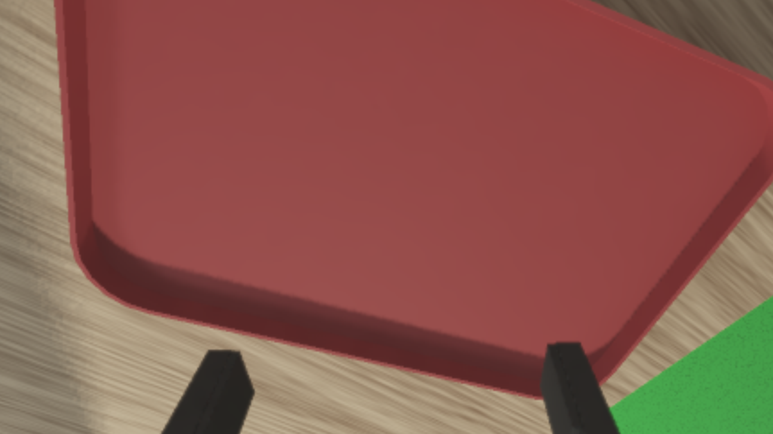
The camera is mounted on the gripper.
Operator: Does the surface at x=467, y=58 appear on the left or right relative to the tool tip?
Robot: Right
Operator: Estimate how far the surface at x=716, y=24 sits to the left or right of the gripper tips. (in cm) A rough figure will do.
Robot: 12 centimeters right
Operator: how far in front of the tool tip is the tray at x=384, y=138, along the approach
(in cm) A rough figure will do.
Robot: 9 centimeters
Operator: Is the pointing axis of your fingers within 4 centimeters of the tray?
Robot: Yes
